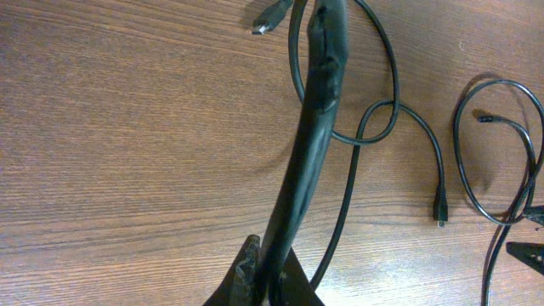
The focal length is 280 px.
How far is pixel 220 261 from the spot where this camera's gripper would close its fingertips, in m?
0.16

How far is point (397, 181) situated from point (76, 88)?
0.32 metres

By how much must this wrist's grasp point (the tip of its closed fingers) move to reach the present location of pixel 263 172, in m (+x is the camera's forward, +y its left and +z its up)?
(0.161, 0.008, 0.017)

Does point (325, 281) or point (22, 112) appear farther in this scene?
point (325, 281)

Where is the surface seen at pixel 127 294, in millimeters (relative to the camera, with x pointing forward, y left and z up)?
(213, 114, -110)

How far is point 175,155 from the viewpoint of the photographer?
0.23 metres

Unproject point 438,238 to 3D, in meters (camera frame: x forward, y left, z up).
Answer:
(0.328, -0.198, -0.102)

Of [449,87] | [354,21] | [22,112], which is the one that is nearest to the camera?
[22,112]

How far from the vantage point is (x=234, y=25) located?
0.826ft

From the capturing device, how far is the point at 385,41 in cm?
30.8

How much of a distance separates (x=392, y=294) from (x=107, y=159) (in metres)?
0.31

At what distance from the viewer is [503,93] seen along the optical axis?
1.252ft

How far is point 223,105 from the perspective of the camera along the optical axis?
24.6 cm

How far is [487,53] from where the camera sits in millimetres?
373

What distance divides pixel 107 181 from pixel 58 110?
6.3cm

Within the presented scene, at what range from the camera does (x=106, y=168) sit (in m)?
0.21

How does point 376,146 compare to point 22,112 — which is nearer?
point 22,112

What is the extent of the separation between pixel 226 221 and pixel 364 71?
0.700 ft

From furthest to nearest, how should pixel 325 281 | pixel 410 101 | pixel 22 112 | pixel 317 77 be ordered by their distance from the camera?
pixel 410 101 → pixel 325 281 → pixel 22 112 → pixel 317 77

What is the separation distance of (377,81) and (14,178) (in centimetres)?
33.5

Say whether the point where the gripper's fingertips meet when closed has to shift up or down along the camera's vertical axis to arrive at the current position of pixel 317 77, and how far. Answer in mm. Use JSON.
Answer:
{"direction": "up", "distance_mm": 49}

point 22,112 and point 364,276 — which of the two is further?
point 364,276

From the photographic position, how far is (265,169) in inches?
10.10

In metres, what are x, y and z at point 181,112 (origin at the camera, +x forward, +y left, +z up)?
(0.233, 0.077, 0.035)

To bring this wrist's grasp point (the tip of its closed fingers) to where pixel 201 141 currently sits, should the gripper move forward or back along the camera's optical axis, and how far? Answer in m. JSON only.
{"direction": "forward", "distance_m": 0.142}

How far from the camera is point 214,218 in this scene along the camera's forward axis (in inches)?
9.41
